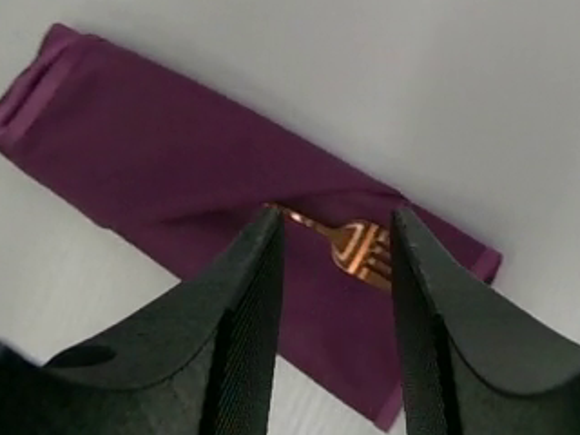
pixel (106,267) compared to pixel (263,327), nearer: pixel (263,327)
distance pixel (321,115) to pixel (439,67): 63 millimeters
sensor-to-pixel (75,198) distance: 356 millimeters
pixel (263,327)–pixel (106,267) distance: 269 millimeters
